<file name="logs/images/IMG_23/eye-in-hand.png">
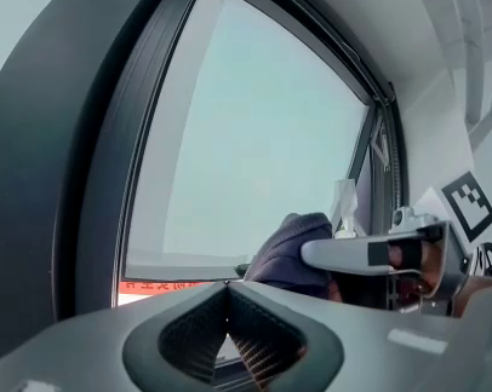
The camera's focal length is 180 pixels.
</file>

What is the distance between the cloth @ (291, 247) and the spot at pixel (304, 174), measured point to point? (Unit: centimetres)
47.8
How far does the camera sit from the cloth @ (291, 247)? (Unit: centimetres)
17.0
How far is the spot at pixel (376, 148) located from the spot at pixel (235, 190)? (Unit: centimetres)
62.5
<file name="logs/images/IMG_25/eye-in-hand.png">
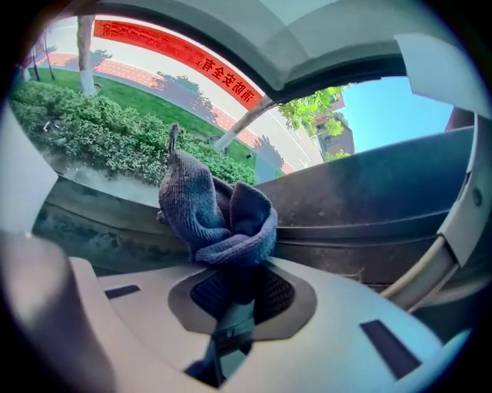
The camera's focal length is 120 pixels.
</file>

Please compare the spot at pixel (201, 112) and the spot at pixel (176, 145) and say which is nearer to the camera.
spot at pixel (176, 145)
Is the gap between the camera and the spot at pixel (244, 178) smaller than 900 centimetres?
Yep
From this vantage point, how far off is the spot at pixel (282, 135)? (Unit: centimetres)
352.2
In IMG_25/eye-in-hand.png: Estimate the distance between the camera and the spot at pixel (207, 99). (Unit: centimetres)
296.4
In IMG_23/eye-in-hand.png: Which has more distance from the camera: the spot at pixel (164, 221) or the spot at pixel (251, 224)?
spot at pixel (251, 224)
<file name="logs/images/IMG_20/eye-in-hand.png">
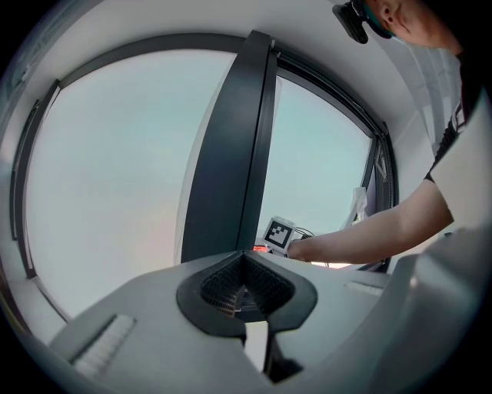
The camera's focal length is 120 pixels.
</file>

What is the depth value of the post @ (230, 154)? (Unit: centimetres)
16.2
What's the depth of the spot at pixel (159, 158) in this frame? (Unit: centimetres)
33.7
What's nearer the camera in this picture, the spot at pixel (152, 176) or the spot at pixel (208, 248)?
spot at pixel (208, 248)
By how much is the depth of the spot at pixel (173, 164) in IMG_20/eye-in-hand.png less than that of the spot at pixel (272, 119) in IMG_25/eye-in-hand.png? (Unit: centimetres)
277.9
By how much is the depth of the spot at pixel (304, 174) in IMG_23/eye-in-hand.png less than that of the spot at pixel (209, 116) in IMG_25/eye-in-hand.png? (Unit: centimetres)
253.3
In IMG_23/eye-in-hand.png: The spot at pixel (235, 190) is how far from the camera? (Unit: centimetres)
48.6
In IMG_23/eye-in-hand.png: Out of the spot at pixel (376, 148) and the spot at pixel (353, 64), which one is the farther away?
spot at pixel (376, 148)
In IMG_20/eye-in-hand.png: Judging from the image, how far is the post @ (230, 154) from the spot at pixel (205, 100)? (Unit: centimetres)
32.3
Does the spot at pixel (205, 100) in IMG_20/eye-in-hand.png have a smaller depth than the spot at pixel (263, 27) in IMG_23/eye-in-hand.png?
Yep
